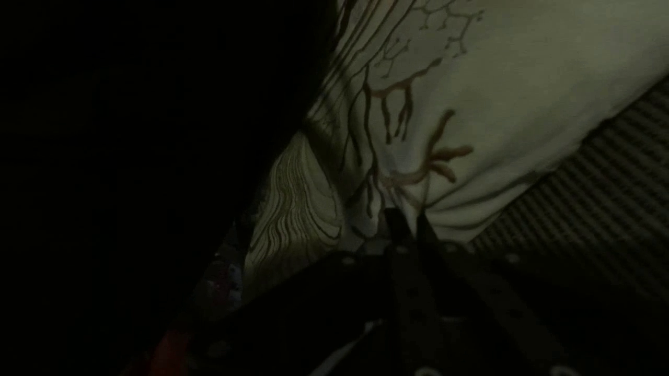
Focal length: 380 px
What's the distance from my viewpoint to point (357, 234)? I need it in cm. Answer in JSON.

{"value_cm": 18.0}

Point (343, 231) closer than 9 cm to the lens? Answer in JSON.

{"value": false}

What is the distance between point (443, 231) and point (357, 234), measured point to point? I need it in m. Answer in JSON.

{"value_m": 0.042}

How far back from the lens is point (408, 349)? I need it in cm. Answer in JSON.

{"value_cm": 7.5}

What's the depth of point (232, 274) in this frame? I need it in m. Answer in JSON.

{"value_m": 0.620}

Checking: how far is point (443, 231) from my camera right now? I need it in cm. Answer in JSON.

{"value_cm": 15.4}

